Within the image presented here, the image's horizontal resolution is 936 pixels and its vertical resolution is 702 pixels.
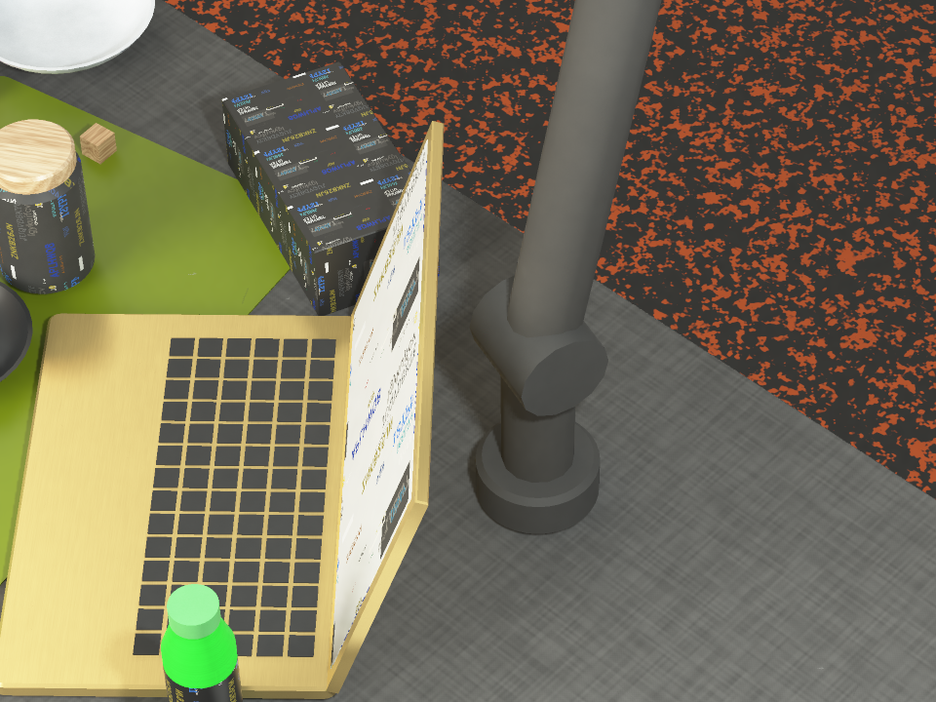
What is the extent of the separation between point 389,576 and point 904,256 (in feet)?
5.334

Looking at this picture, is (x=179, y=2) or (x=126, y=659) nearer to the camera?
(x=126, y=659)

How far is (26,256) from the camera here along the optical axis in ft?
6.666

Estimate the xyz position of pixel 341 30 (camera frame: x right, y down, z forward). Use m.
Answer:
(-0.148, -0.375, 3.522)

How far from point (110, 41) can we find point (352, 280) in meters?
0.326

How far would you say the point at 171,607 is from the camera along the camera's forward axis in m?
1.725

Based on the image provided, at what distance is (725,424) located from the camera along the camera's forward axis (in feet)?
6.497

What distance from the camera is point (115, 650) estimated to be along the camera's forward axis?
6.056 feet

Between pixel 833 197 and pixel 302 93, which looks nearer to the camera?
pixel 302 93

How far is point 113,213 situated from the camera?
2118mm

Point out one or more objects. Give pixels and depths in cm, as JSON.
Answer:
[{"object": "jar", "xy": [43, 209], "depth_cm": 199.9}, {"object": "bottle", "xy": [199, 649], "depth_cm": 173.2}]

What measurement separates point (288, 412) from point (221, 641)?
0.877 feet

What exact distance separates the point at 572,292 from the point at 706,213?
154.5cm

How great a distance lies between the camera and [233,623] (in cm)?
185.8

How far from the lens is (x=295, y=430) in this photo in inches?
77.28

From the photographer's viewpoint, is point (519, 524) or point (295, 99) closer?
point (519, 524)

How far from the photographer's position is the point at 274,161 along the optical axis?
206.0 cm

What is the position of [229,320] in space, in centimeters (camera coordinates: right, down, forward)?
(-16.1, -2.1, 203.1)
